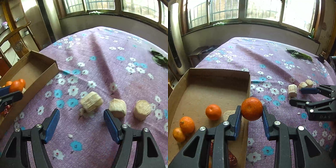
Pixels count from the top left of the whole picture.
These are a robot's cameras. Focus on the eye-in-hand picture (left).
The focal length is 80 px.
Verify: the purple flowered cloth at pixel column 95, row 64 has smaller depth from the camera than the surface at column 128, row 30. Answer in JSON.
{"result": true}
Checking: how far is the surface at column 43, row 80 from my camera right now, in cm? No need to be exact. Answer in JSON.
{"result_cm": 18}
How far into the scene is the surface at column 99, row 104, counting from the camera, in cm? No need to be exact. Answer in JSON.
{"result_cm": 12}
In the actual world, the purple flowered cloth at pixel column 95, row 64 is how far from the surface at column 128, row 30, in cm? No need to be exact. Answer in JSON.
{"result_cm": 106}
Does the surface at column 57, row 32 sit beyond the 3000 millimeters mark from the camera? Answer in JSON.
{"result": false}
